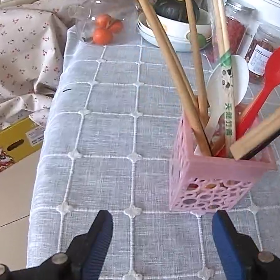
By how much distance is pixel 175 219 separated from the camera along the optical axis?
21.8 cm

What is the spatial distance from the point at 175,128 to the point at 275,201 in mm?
169

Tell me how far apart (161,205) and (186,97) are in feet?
0.411

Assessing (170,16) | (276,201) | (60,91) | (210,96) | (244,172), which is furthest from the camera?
(170,16)

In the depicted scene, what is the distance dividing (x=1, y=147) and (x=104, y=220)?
1.855 feet

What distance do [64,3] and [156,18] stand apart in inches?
17.34

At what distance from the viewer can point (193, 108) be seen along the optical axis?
0.527 feet

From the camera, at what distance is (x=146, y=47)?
0.438m

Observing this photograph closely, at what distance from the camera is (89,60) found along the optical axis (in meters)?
0.393

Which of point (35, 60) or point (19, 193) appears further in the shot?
point (19, 193)

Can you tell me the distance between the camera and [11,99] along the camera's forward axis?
50.1 cm

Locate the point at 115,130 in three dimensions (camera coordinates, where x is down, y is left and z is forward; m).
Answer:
(-0.012, 0.032, 0.288)

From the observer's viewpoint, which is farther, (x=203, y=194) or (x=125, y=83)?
(x=125, y=83)

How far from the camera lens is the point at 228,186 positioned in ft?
0.596

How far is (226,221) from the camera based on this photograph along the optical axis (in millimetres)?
98

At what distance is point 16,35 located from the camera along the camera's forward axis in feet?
1.309

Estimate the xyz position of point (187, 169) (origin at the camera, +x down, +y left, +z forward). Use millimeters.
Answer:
(22, -36, 163)

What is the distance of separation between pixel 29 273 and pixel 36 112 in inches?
21.61

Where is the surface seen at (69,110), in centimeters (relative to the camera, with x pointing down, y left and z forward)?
(-4.4, 10.3, 30.6)

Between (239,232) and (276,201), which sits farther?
(276,201)

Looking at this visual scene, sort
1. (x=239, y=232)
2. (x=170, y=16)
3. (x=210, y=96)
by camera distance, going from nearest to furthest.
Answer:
(x=210, y=96), (x=239, y=232), (x=170, y=16)

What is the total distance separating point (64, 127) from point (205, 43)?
0.283 metres

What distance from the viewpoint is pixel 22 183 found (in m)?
0.567
